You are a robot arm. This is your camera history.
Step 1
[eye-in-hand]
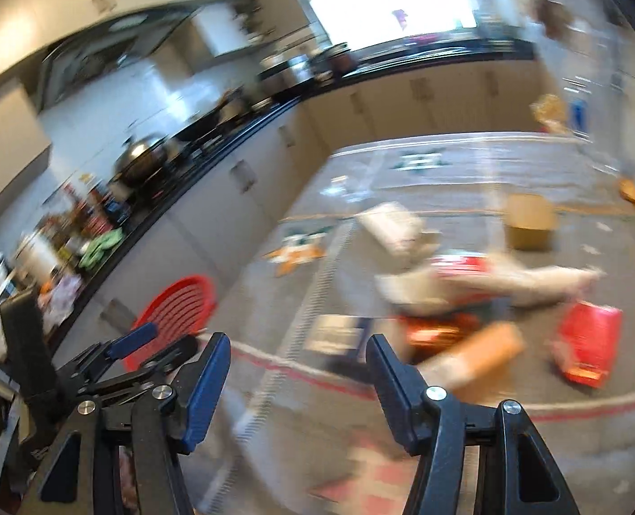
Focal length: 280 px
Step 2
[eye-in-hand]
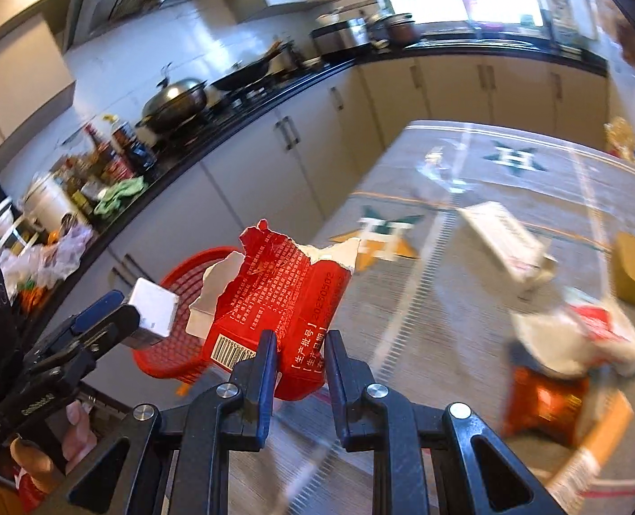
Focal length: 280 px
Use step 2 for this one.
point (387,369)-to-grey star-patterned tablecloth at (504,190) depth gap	9.0 cm.
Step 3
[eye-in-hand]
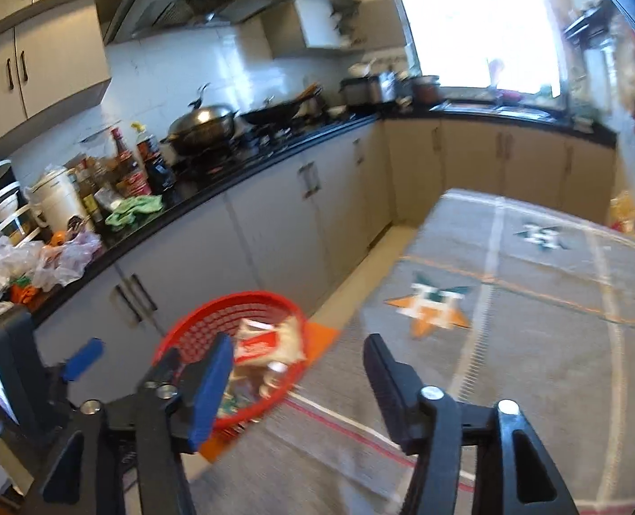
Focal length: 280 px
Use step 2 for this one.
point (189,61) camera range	106.7 cm.
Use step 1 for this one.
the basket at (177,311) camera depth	48.9 cm.
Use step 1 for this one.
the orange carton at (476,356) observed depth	15.3 cm.
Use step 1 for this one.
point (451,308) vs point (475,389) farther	Point (451,308).
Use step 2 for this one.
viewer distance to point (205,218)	83.9 cm.
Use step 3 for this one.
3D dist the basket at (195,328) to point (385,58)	216.9 cm.
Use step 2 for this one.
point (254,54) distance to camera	135.9 cm.
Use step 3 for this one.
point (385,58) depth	162.9 cm.
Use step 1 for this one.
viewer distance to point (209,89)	154.6 cm.
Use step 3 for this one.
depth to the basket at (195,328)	36.3 cm.
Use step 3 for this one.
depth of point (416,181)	158.2 cm.
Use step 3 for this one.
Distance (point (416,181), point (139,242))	151.7 cm.
